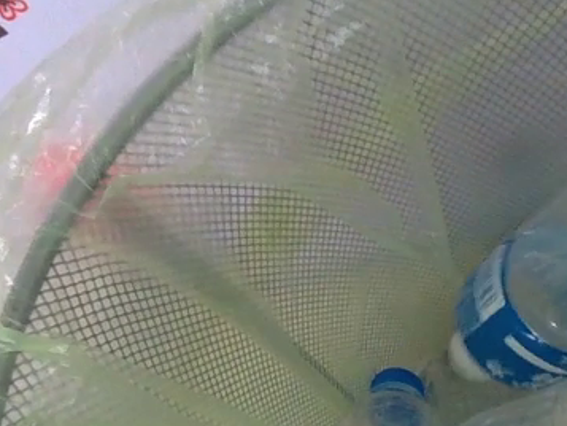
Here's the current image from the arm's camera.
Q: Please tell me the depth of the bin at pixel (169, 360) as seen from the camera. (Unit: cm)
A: 20.6
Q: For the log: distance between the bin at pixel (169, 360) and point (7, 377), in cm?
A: 6.5
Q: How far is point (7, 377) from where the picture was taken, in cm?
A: 14.9
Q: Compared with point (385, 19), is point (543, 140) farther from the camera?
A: yep
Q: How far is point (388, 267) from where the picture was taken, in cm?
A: 28.4
